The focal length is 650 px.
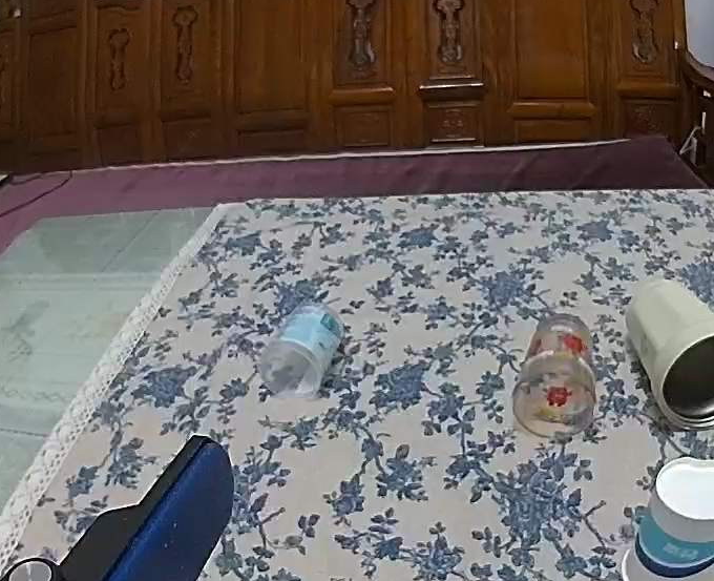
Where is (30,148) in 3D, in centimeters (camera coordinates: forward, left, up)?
(177.8, 102.5, 40.8)

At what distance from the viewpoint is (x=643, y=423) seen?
1.580 feet

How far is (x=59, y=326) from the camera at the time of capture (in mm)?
742

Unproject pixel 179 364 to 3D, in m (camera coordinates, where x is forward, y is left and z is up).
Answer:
(0.640, 0.183, -0.075)

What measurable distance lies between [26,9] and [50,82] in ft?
0.837

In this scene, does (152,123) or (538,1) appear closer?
(538,1)

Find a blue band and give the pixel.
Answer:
(680, 535)

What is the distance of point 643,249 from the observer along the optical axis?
74.1 centimetres

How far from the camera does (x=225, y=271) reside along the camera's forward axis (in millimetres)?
805

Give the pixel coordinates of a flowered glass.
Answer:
[555,390]

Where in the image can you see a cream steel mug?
(692, 355)

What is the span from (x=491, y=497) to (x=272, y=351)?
231 mm

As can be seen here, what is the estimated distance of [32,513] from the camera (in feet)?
1.530

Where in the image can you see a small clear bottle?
(300, 350)

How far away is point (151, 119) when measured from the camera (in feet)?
5.516

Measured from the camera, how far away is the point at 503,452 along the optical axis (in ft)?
1.582

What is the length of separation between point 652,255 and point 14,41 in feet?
6.198

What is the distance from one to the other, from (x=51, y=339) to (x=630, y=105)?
136.2 centimetres

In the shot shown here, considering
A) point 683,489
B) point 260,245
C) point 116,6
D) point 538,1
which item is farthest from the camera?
point 116,6

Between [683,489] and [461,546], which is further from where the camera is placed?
[461,546]

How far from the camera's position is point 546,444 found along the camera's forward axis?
1.581 feet
